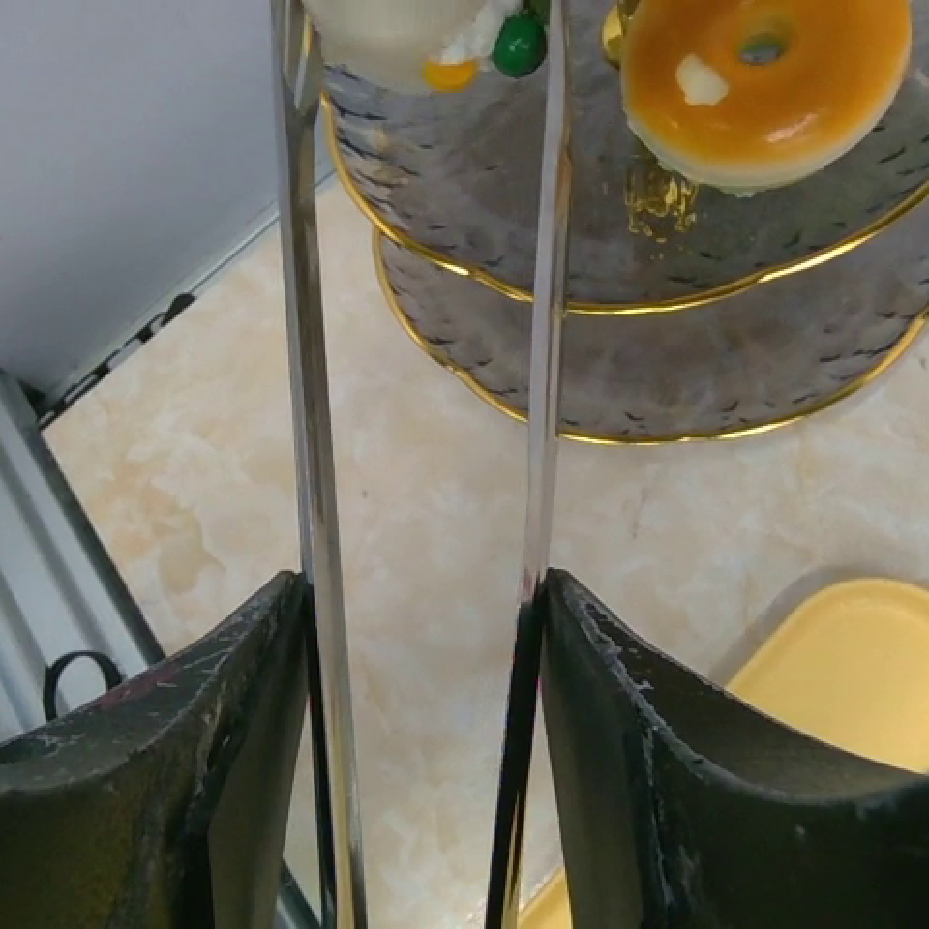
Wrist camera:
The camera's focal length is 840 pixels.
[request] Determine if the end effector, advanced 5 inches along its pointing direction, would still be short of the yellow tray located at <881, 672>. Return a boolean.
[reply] false
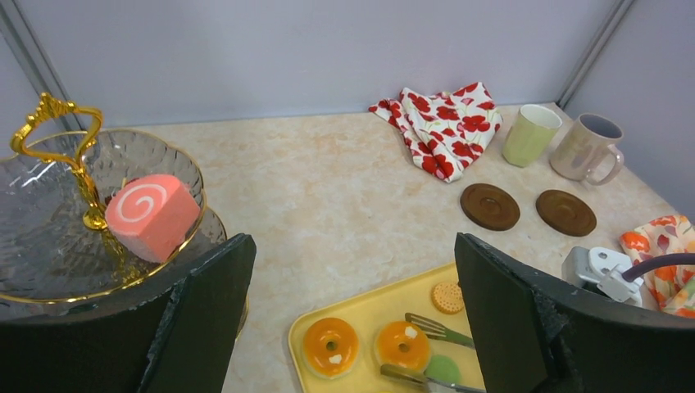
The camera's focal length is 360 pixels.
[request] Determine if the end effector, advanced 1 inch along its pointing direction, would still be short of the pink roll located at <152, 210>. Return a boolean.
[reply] true
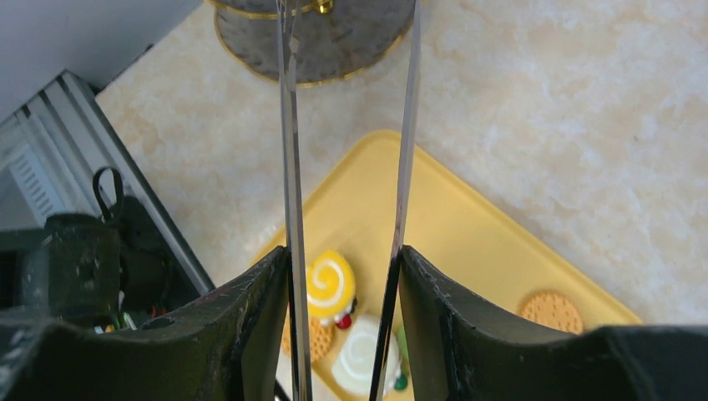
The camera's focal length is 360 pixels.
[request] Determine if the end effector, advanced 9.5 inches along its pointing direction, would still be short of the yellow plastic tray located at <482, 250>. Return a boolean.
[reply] false
